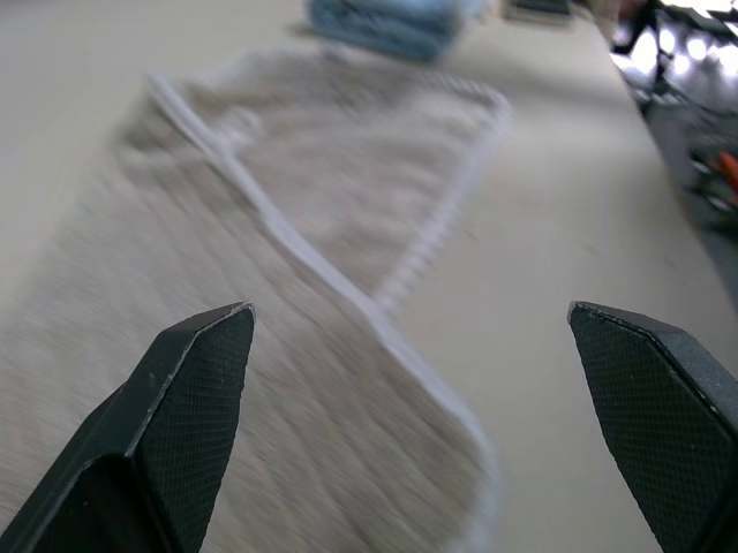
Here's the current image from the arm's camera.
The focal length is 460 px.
Relative to the camera, the towel at 288,288 sits at a depth of 18.0 cm.
Between the surface at 14,381 and the surface at 329,98, the lens is nearest to the surface at 14,381.
The distance from the camera to the surface at 223,410 comes out to 8.2 cm.
The image puts the surface at 371,408 at a depth of 14.5 cm.
The surface at 219,114 lies at roughly 28.7 cm from the camera.
As the crow flies, the towel at 288,288 to the surface at 329,98 is 19.3 cm.
